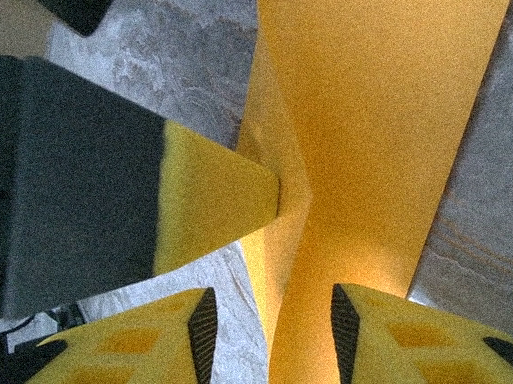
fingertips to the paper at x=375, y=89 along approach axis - 3.8 centimeters
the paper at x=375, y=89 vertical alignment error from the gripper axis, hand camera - 4.9 centimeters up
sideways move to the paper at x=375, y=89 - 3.1 centimeters right
